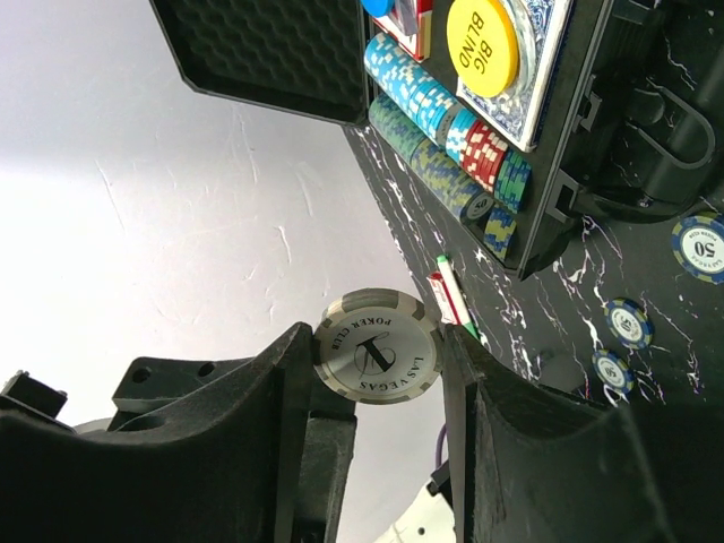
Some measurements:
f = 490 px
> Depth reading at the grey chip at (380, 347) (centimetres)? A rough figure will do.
15 cm
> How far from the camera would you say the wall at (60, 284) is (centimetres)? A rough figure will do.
68 cm
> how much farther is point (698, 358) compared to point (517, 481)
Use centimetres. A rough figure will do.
24 cm
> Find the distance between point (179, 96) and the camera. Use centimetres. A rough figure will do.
71 cm
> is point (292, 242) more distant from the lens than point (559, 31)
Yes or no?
yes
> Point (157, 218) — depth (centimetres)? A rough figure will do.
71 cm
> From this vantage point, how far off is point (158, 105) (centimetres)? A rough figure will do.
71 cm
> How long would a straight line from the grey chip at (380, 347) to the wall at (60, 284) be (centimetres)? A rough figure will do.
67 cm
